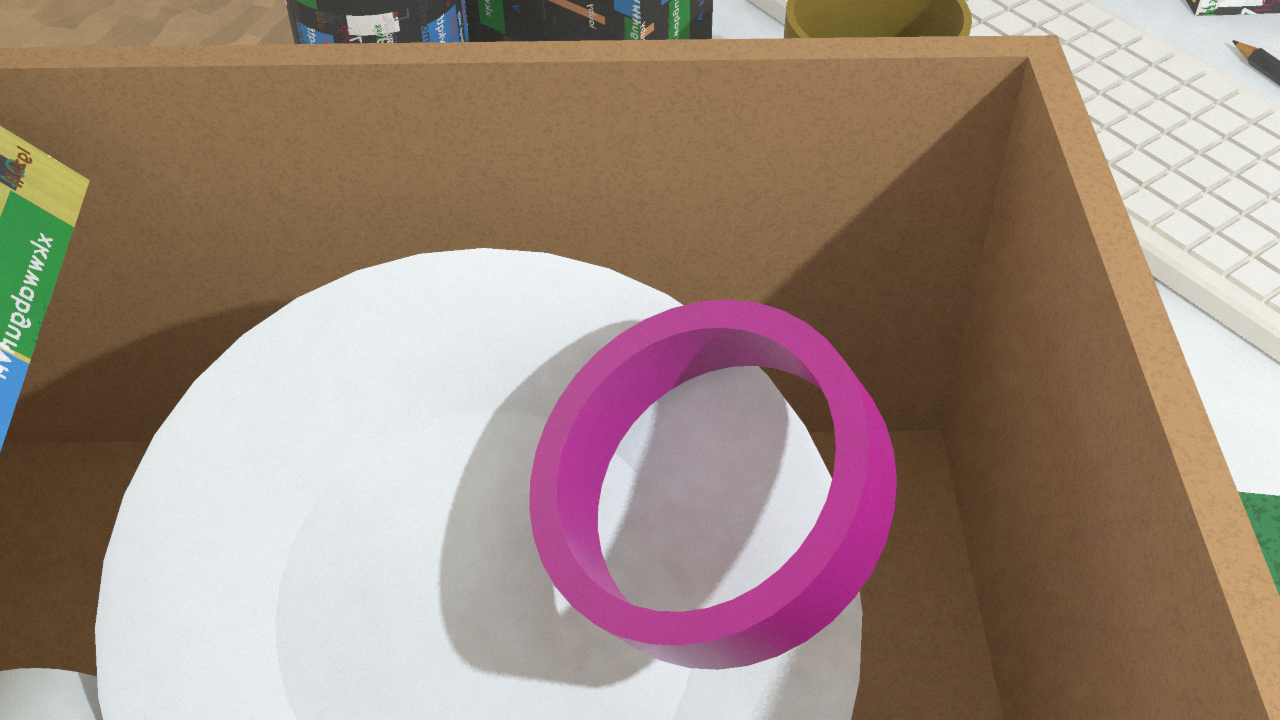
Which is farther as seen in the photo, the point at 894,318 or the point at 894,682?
the point at 894,318

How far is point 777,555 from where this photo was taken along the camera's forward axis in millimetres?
388

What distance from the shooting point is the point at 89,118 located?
416 mm

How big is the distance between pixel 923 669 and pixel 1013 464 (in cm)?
7.8

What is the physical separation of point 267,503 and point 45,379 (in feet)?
0.520

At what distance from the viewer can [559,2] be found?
24.39 inches

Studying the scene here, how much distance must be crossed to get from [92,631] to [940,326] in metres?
0.308

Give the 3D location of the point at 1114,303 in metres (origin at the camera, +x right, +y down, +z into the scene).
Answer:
(0.115, -0.014, 0.335)

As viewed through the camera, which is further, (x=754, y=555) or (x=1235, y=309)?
(x=1235, y=309)

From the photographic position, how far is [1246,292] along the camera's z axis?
1.840 ft

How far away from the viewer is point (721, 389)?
1.283ft

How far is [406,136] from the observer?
16.62 inches

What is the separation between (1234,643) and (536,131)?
0.245 m

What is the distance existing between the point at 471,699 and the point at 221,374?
0.114 m

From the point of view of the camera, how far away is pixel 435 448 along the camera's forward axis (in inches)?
15.62

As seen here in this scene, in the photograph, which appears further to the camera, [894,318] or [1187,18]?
[1187,18]

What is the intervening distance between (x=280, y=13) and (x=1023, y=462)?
161.8 cm

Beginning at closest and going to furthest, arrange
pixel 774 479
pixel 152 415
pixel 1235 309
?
pixel 774 479, pixel 152 415, pixel 1235 309

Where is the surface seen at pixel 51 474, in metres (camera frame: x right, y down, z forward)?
(-0.218, 0.042, 0.512)

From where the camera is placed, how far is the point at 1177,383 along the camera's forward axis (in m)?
0.314

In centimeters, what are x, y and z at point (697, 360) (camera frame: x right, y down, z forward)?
(1.6, 0.0, 38.0)

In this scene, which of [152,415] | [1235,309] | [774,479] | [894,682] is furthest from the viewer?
[1235,309]

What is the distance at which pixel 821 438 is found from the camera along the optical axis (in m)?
0.523
